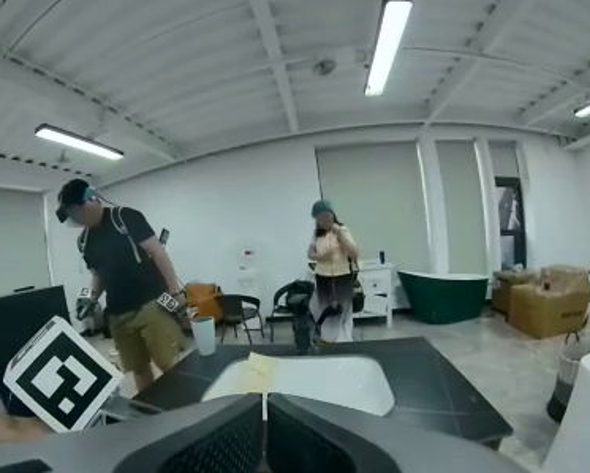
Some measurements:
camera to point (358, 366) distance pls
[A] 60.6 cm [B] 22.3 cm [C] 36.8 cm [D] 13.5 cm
[A] 60.6 cm
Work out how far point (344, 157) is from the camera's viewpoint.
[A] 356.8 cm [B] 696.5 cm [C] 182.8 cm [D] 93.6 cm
[A] 356.8 cm
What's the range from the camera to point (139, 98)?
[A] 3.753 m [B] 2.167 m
[B] 2.167 m
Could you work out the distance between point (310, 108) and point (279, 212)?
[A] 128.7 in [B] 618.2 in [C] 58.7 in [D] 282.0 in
[C] 58.7 in
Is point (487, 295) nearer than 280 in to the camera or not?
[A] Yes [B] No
[A] Yes
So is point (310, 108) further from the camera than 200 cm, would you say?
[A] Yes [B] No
[A] Yes
